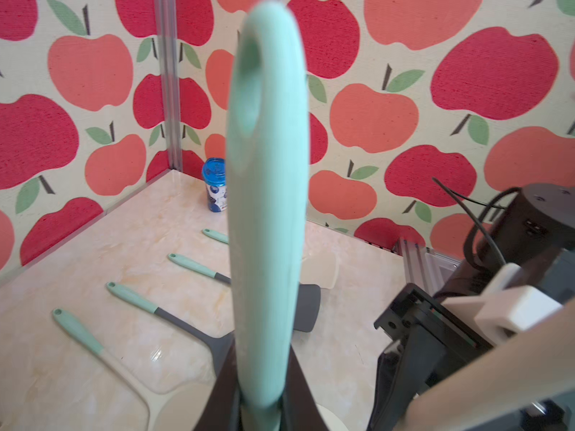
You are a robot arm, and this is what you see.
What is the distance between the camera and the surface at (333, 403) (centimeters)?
Approximately 37.3 cm

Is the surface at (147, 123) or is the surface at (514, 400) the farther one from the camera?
The surface at (147, 123)

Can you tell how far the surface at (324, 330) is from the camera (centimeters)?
Approximately 45.5 cm

